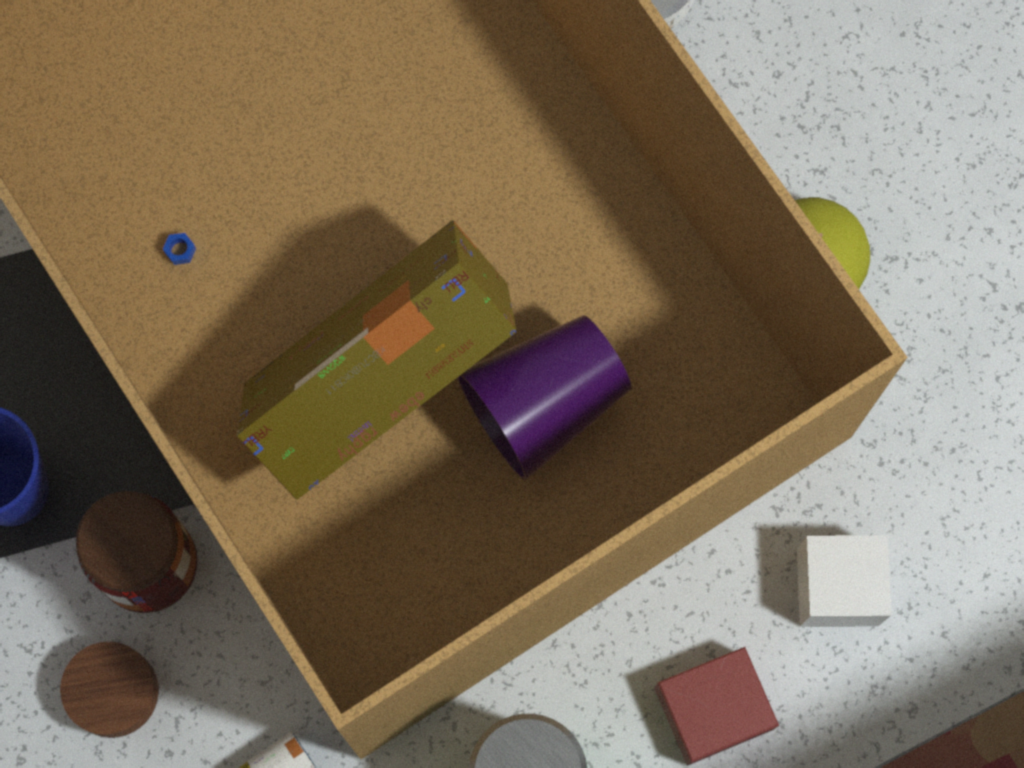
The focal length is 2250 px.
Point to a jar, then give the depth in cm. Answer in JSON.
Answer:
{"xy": [136, 551], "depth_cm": 142.8}

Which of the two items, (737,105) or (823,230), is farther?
(737,105)

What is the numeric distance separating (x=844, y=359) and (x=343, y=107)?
0.414 metres

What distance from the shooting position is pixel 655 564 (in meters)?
1.514

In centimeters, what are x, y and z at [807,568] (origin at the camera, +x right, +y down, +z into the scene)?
(19.4, 12.1, 147.6)

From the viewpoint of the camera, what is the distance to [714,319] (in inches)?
61.55

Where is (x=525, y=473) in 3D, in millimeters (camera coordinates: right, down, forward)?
(9, 59, 1481)

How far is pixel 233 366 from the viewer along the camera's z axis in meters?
1.553

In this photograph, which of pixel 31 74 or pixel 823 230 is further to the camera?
pixel 31 74

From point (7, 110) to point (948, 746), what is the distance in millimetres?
1067

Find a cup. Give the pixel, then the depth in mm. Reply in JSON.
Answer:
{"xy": [545, 392], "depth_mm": 1468}

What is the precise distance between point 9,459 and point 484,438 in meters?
0.325

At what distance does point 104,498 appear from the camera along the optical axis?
4.712 ft

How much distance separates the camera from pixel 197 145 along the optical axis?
62.68 inches

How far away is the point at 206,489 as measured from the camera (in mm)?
1533

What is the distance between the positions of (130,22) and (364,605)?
456 mm

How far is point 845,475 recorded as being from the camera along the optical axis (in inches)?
60.64

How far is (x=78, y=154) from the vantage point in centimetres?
159.0
